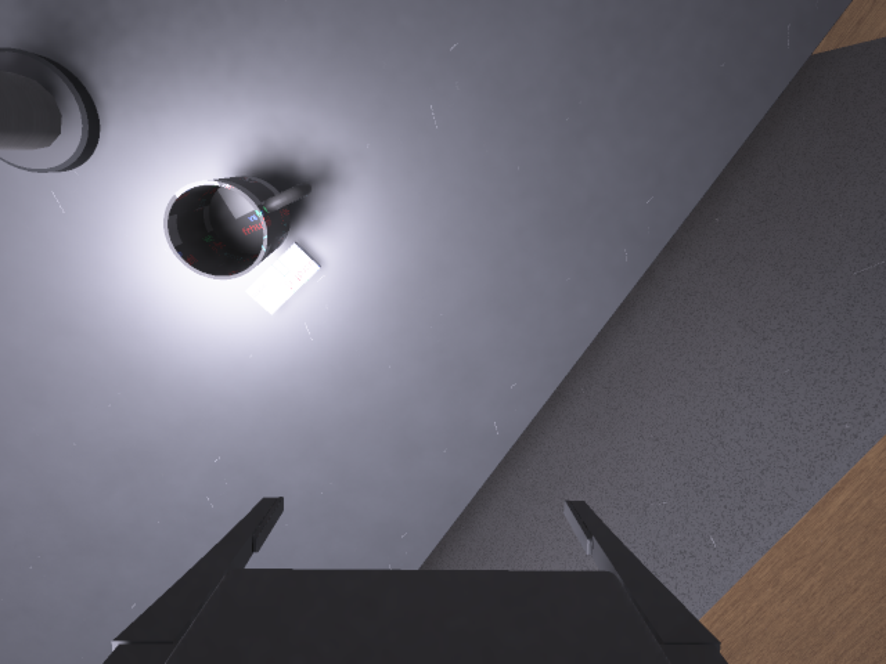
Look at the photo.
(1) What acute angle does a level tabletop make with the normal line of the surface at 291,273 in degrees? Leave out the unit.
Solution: 90
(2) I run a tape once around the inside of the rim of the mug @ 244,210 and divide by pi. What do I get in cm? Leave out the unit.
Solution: 6.7
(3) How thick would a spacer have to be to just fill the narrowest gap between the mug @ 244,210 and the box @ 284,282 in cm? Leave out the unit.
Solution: 0.7
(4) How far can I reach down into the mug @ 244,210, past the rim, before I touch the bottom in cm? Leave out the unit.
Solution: 8.6
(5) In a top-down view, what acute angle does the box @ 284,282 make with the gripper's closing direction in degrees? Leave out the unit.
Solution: 43
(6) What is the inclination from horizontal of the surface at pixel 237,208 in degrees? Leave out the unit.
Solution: 0
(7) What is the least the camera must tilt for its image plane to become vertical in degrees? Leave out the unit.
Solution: 68
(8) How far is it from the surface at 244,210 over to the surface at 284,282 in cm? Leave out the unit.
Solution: 7.3
